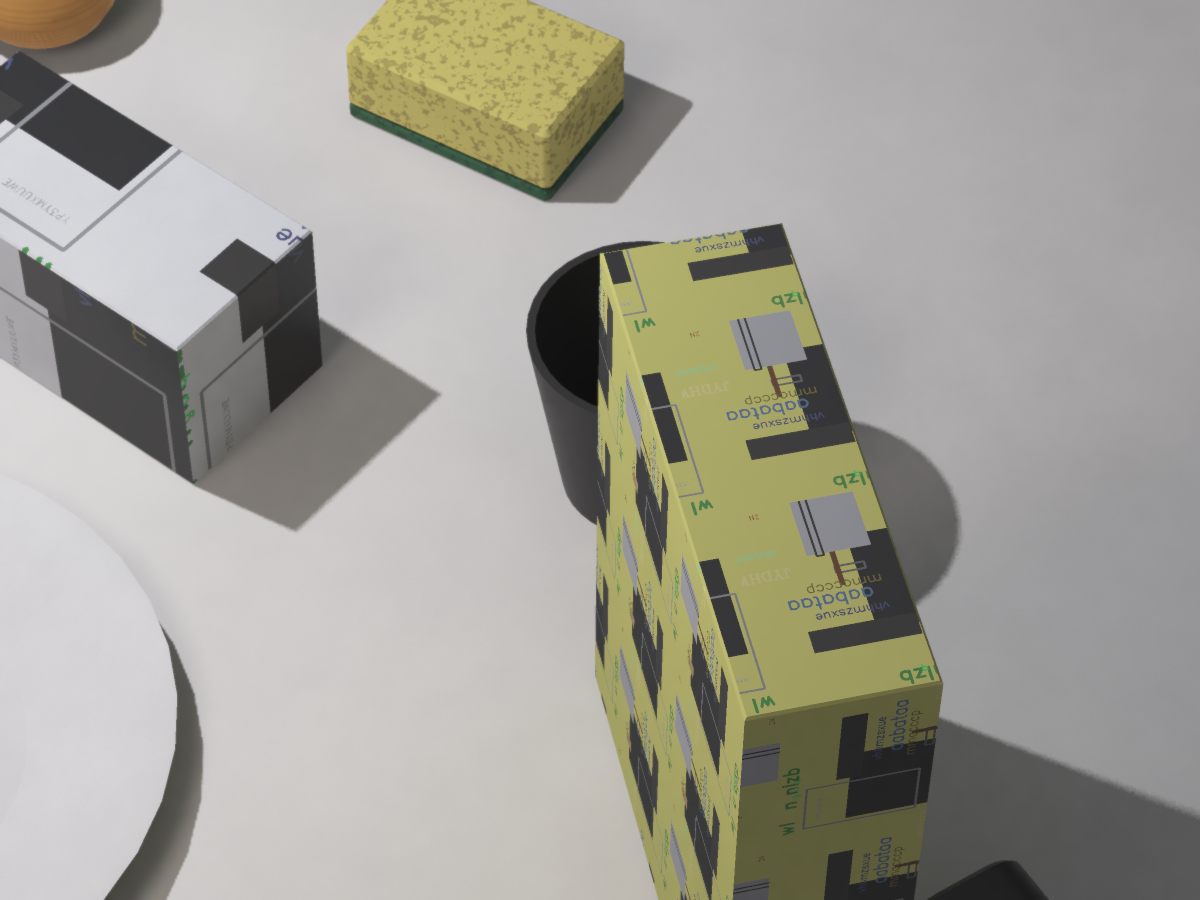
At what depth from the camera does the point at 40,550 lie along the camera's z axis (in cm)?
130.3

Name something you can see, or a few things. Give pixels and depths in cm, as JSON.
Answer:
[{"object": "sponge", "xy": [489, 85], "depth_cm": 140.9}]

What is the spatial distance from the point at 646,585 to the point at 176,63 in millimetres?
412

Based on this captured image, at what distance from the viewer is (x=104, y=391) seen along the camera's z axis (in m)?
1.337

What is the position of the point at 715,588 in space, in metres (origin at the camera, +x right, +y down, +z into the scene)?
(0.032, 0.038, 1.045)

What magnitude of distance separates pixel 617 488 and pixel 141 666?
0.198m

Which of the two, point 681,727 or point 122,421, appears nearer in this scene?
point 681,727

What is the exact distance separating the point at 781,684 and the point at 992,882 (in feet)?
0.639

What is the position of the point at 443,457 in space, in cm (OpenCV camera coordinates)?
(-5.5, 0.3, 134.7)

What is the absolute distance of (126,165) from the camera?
1333 millimetres

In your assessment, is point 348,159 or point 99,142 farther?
point 348,159

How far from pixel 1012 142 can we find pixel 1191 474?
16.7 centimetres

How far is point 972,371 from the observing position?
1.374 meters

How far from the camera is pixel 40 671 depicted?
1.280m

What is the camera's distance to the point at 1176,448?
1.353m

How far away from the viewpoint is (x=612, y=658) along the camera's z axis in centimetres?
124.1

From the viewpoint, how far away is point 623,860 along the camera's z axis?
1.244 metres

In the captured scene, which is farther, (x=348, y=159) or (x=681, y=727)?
(x=348, y=159)
